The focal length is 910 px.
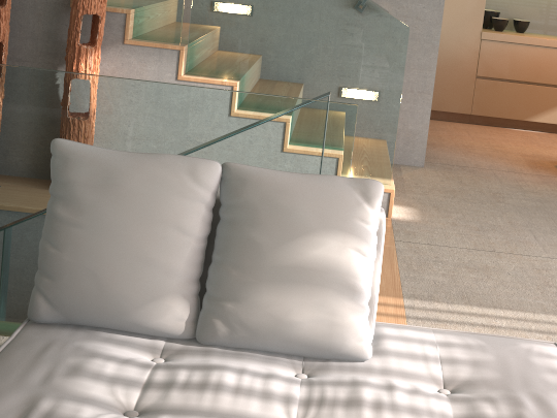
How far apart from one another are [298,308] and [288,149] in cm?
82

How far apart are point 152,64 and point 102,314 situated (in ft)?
9.35

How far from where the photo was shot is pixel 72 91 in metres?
3.21

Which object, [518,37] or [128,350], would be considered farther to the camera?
[518,37]

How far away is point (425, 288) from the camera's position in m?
4.31

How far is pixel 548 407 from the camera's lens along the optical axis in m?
2.40

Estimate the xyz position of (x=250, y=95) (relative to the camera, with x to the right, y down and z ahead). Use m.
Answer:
(-0.10, -0.39, 3.17)

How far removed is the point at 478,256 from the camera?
4.83 m

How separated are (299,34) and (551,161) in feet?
10.1

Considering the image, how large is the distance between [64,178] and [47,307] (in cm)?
35

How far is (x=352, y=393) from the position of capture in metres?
2.38

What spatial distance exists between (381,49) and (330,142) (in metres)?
2.14

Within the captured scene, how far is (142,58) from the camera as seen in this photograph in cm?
521

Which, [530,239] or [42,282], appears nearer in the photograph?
[42,282]

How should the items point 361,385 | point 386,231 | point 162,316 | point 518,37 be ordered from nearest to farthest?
1. point 361,385
2. point 162,316
3. point 386,231
4. point 518,37

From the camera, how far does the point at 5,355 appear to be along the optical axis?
2.45 meters

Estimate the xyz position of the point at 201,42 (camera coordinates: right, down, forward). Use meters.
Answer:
(-0.45, -0.96, 5.25)

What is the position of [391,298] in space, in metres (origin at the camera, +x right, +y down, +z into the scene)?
(0.51, 0.39, 4.15)

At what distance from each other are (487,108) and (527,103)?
1.27 feet

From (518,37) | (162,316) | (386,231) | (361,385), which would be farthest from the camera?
(518,37)

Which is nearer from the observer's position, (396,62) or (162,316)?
(162,316)

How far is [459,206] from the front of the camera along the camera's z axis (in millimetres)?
5733

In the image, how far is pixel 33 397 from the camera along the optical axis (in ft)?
7.36
